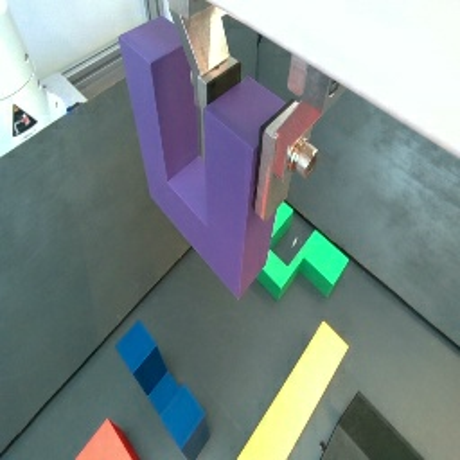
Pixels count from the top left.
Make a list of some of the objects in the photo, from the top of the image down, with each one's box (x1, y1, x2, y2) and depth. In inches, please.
green block: [300, 230, 349, 296]; 16.1 in
yellow rectangular block: [239, 322, 349, 460]; 12.2 in
blue block: [117, 322, 167, 395]; 11.0 in
blue block: [149, 372, 180, 415]; 12.8 in
blue block: [160, 386, 205, 453]; 9.9 in

